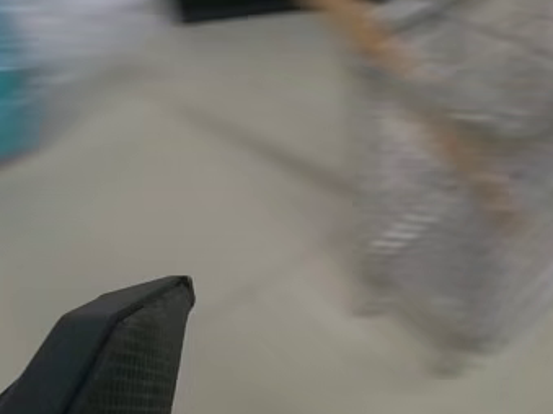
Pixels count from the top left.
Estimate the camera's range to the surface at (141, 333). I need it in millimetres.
82 mm

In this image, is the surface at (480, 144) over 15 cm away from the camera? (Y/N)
Y

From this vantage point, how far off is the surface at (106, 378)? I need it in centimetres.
7 cm

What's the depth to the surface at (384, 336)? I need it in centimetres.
30 cm

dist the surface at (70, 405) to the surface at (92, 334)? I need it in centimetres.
1 cm

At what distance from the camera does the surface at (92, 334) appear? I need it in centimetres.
7 cm

